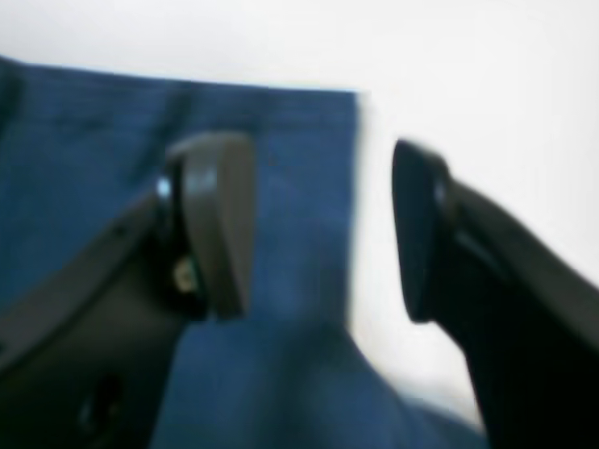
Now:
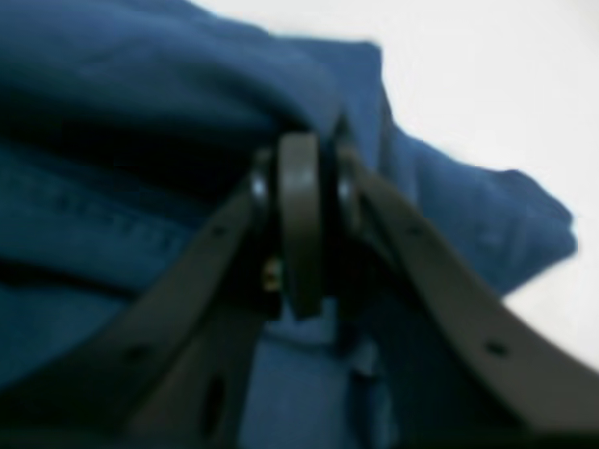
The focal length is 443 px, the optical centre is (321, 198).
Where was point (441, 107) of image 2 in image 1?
[423, 339]
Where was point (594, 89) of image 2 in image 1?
hidden
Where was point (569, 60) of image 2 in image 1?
hidden
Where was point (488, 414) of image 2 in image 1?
on the gripper
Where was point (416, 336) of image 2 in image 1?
on the gripper
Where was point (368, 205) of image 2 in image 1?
on the gripper
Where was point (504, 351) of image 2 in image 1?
on the gripper
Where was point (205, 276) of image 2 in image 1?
on the gripper
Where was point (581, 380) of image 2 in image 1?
on the gripper
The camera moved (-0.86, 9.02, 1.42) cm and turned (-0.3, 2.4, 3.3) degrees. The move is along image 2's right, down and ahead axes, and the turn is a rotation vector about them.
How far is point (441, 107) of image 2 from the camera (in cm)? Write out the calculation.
Match in image 1: (423, 339)
Lens distortion: small
With the camera's turn undone = (423, 339) rotated by (0.3, -2.4, -3.3) degrees = (411, 330)
Parallax in y = 330 - 107 = 223 px
Pixels from centre = 330 - 198 = 132 px
Depth = (focal length * move down - pixels from centre * move ahead) / parallax = (443 * 9.02 - 132 * 1.42) / 223 = (3995.86 - 187.44) / 223 = 3808.42 / 223 = 17.1 cm
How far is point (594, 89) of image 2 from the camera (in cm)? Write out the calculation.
Match in image 1: hidden, so can't triangulate
Estimated depth: about 18.2 cm
